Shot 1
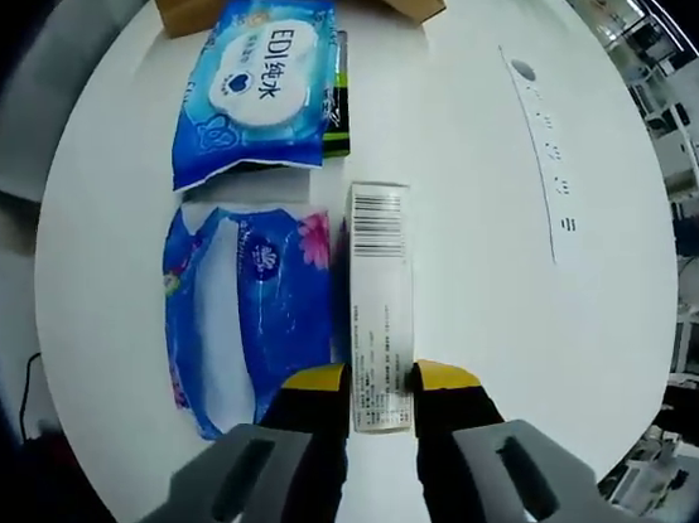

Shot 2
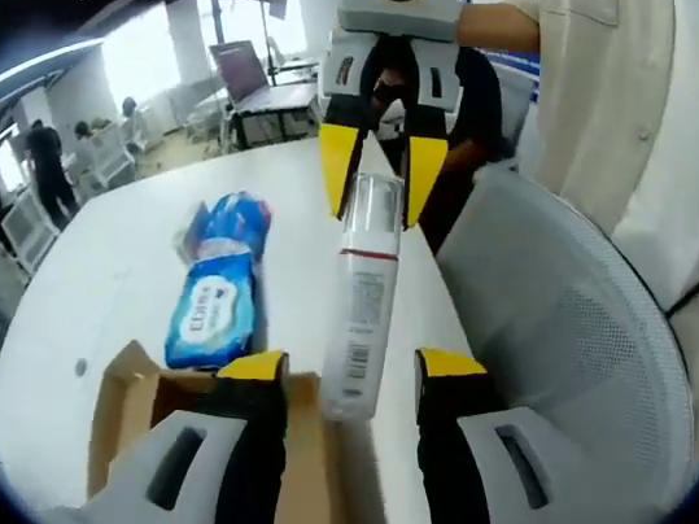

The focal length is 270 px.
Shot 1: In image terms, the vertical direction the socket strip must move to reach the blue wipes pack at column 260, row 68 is up.
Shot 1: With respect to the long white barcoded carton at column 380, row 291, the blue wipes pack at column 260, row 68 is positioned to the left in the frame.
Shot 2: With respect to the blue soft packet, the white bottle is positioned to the right in the frame.
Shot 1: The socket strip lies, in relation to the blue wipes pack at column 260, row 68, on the right side of it in the image.
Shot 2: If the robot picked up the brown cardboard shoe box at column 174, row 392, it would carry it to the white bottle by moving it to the right in the frame.
